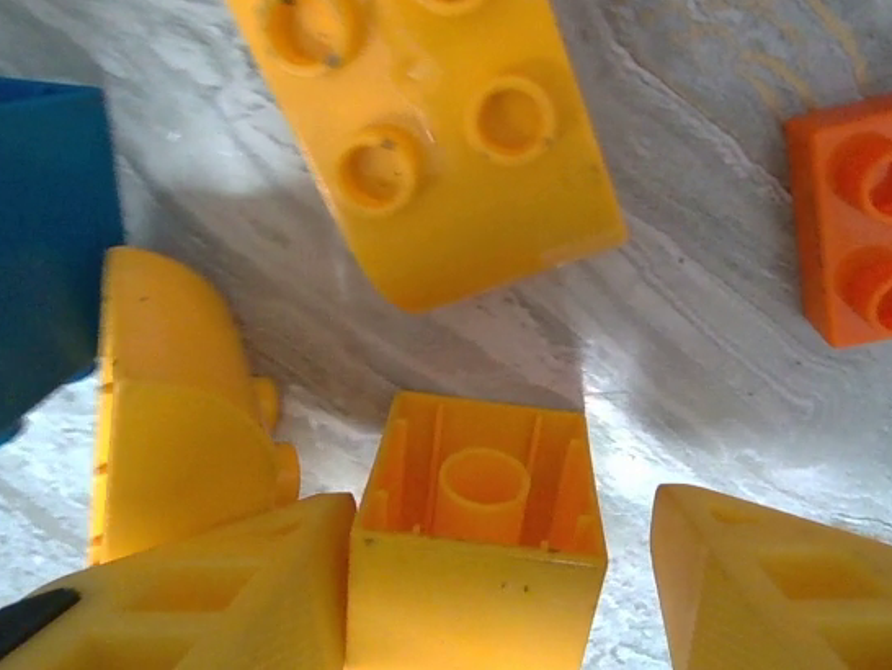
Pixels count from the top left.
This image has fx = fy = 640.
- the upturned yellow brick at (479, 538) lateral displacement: left 0.4 cm
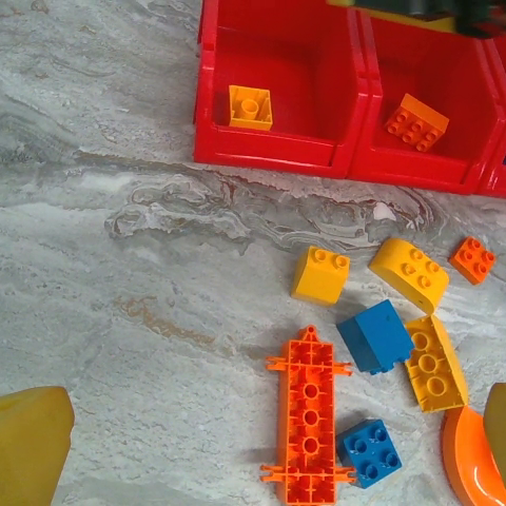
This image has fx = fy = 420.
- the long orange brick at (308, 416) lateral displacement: right 2.1 cm
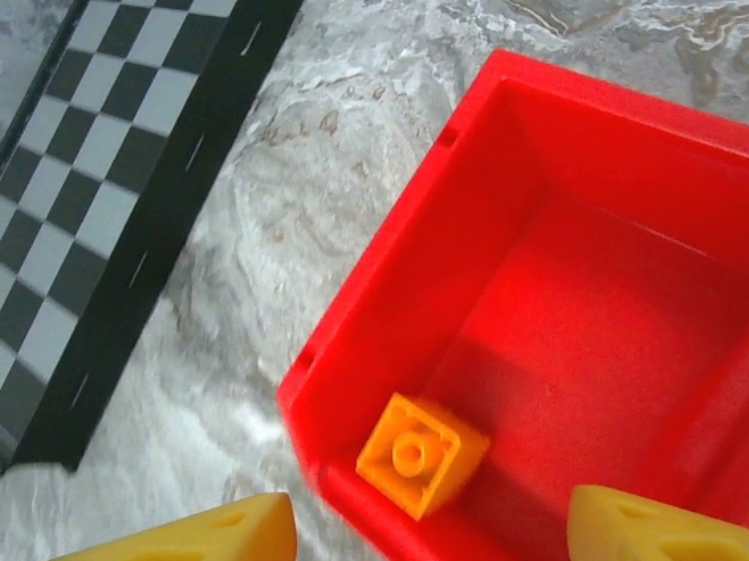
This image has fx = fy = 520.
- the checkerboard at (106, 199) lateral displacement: left 19.4 cm
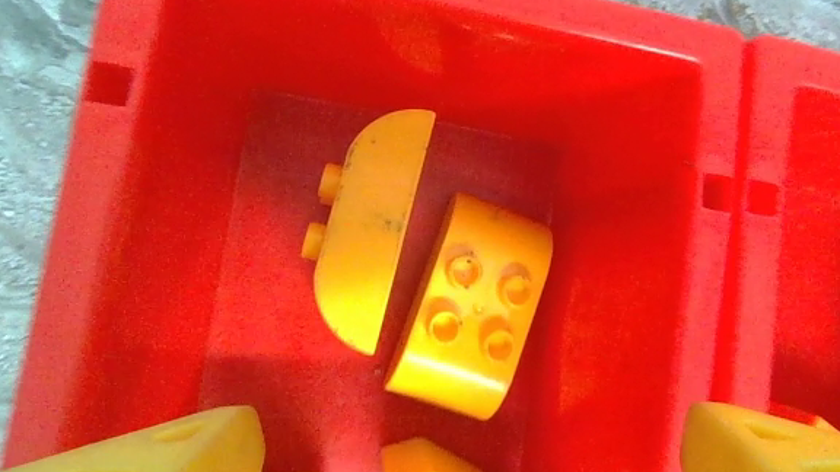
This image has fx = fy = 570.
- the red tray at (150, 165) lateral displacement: left 5.7 cm
